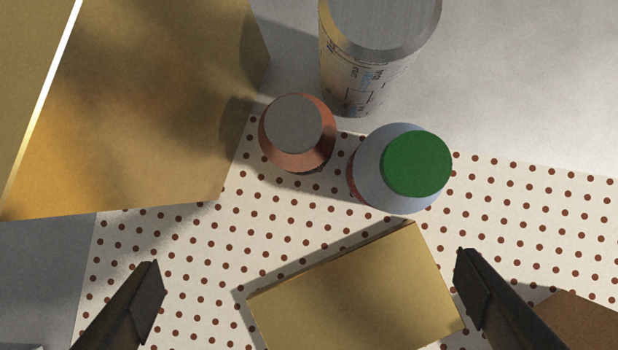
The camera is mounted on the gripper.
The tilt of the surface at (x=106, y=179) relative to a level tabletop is 90°.
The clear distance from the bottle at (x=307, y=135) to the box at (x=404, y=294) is 0.061 metres.
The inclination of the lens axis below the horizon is 87°.
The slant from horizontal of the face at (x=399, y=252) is 0°.
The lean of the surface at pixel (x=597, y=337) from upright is 0°.
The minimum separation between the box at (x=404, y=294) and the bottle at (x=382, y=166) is 0.015 metres.
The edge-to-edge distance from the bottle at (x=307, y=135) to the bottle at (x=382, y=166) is 0.013 metres.
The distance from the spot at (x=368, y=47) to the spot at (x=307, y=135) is 0.055 metres.
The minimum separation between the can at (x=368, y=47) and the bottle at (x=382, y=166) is 0.020 metres.
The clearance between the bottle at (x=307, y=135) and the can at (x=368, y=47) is 0.011 metres.
